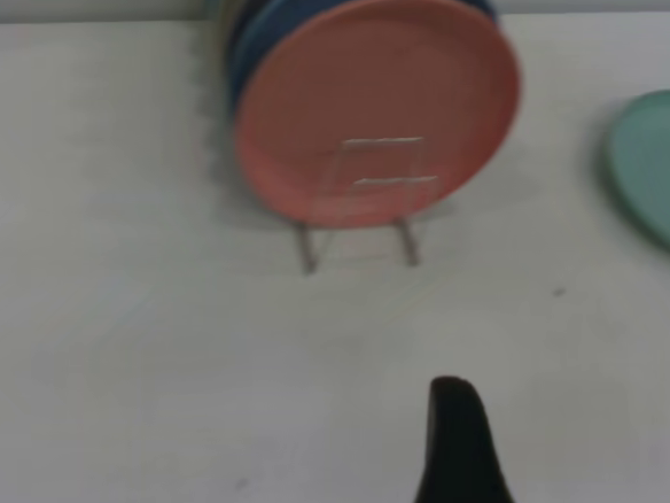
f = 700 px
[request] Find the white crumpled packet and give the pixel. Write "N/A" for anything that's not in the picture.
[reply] N/A
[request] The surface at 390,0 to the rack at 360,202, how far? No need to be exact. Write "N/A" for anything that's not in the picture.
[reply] 7 in
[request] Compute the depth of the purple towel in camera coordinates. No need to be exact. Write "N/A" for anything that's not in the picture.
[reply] N/A
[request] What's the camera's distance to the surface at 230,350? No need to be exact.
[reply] 19 in
